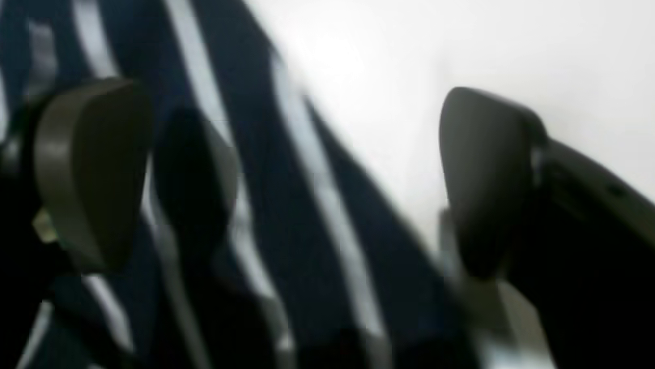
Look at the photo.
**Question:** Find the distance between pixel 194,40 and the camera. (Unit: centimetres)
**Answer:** Approximately 14.3 centimetres

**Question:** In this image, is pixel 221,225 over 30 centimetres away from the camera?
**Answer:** No

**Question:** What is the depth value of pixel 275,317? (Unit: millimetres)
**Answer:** Approximately 142 millimetres

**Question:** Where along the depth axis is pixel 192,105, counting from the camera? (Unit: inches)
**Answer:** Approximately 5.7 inches

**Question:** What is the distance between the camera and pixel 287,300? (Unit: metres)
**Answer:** Approximately 0.142 metres

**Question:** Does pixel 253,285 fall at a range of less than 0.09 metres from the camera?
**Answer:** No

